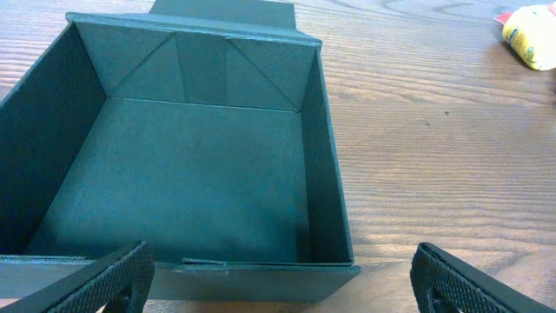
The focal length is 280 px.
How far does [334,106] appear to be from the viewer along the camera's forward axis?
0.306 meters

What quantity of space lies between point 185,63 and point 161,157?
0.084 m

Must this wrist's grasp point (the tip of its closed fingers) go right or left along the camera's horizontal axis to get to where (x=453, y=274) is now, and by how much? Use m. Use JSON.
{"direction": "right", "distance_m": 0.046}

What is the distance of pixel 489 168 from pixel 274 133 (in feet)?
0.714

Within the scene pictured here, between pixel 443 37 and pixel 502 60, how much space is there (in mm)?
90

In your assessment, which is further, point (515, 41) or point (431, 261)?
point (515, 41)

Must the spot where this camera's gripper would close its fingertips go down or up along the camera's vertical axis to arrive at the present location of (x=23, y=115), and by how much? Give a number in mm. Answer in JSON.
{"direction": "up", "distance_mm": 59}

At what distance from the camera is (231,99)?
27.5 cm

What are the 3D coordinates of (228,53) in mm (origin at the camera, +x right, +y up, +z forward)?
(-44, 87, 236)

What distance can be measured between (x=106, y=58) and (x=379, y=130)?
0.862 ft

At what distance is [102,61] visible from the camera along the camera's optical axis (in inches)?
9.46

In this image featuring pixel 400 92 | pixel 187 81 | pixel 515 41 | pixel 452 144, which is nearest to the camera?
pixel 187 81

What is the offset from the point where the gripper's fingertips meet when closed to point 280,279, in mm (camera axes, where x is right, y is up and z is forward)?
(1, -26, 42)

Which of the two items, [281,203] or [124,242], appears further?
[281,203]

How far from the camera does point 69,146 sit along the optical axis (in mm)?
219

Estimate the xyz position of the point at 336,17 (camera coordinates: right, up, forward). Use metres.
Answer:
(0.087, 0.213, 0.430)

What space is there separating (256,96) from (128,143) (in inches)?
4.82

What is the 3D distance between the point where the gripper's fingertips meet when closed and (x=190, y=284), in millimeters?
77

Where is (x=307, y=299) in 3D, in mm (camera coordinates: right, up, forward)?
(18, -90, 178)

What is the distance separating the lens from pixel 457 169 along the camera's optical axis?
27.3 centimetres

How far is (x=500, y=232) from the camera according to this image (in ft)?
0.775

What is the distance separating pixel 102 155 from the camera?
0.766ft

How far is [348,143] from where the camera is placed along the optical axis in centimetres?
27.6

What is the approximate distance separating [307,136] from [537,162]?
0.250 m

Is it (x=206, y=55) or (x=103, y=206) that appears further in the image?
(x=206, y=55)

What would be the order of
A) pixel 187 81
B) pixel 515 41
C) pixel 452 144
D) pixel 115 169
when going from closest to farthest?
pixel 115 169
pixel 187 81
pixel 452 144
pixel 515 41

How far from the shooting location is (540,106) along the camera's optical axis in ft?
1.162
